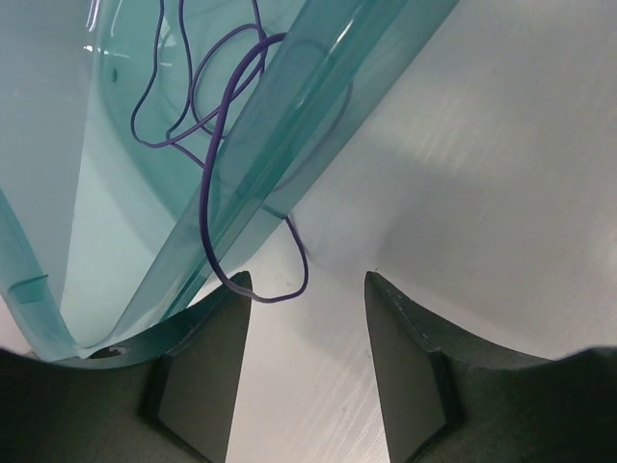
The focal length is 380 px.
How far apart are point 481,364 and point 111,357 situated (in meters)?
0.064

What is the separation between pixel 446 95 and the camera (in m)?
0.133

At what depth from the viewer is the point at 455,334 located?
85 millimetres

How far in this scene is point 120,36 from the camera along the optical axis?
24.1 cm

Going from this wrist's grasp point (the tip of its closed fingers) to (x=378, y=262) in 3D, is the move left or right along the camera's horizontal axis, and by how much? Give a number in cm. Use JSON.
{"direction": "right", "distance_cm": 3.0}

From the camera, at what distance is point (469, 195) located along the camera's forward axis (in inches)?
5.24

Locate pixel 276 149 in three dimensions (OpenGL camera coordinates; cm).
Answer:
(-0.9, 2.3, -9.8)

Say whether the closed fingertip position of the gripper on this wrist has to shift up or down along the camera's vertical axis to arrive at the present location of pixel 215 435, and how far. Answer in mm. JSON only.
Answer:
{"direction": "down", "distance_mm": 32}

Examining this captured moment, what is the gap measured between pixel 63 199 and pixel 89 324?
4.29 inches

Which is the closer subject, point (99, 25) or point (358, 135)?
point (358, 135)

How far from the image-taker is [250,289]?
0.141m

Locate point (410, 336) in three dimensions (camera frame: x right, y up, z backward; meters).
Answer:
(0.022, -0.022, -0.083)

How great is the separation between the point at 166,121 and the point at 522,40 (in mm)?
186

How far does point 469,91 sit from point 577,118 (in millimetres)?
34

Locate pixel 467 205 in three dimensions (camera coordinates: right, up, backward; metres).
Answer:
(0.055, 0.011, -0.134)

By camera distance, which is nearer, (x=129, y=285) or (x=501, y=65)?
(x=501, y=65)

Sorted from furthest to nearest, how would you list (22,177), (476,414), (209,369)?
(22,177)
(209,369)
(476,414)

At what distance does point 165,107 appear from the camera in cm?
22.3

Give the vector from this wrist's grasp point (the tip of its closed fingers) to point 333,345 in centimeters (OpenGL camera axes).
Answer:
(1.2, -3.3, -2.6)

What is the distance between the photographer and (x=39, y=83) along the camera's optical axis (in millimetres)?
296

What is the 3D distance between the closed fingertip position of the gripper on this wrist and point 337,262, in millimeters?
23

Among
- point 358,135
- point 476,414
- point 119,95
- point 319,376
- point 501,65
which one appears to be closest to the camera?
point 476,414

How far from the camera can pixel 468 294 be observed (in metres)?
0.137

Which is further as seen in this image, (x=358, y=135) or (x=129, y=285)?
(x=129, y=285)

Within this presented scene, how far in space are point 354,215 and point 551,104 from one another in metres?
0.078

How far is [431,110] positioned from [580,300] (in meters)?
0.080

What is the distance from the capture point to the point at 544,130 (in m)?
0.118
